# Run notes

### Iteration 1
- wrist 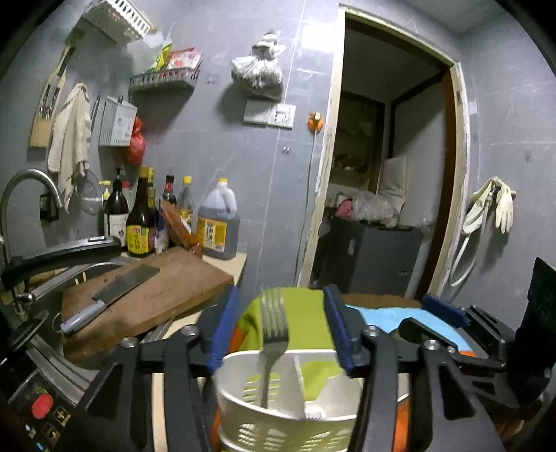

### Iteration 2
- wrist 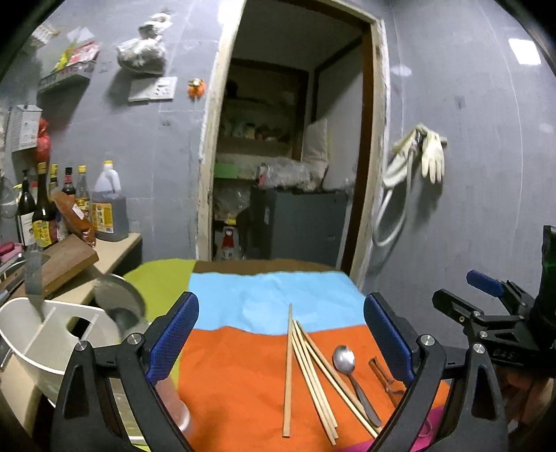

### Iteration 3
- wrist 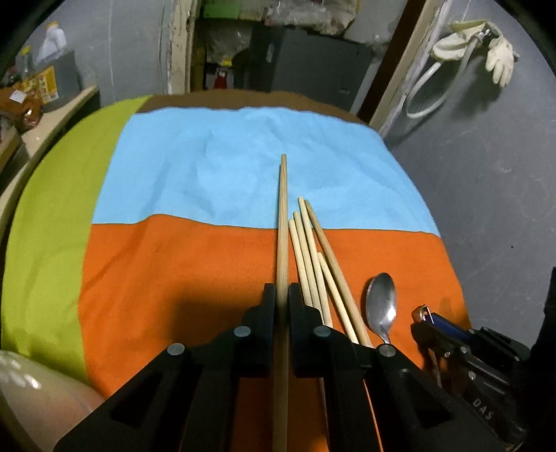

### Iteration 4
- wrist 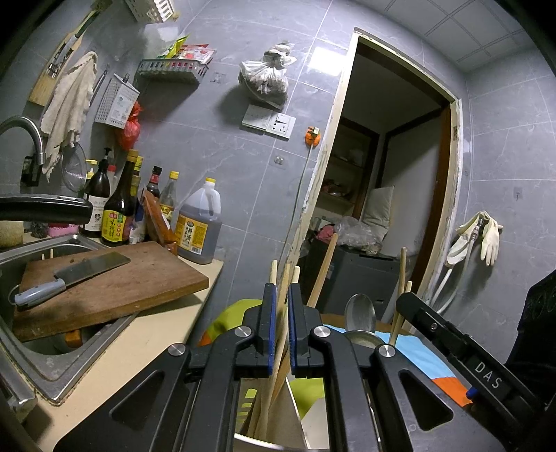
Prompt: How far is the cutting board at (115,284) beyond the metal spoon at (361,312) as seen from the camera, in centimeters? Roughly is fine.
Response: Roughly 10 cm

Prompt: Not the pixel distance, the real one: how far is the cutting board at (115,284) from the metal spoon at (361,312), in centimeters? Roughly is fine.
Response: Roughly 36 cm

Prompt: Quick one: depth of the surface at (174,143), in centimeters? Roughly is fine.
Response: Roughly 63 cm

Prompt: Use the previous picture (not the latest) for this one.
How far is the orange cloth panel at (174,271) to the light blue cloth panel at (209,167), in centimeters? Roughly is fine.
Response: Roughly 9 cm

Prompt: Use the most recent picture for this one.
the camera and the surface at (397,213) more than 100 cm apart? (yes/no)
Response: Yes

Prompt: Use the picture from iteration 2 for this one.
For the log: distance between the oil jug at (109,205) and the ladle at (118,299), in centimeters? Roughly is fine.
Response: Roughly 57 cm

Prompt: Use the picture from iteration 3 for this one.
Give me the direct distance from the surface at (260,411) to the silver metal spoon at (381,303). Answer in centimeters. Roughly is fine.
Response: Roughly 11 cm

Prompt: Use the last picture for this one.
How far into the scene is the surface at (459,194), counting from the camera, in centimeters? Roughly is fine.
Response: Roughly 79 cm

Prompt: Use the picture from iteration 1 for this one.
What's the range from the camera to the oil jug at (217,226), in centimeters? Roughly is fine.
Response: Roughly 64 cm

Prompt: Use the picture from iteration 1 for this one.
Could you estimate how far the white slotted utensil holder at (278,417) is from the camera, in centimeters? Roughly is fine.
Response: Roughly 10 cm

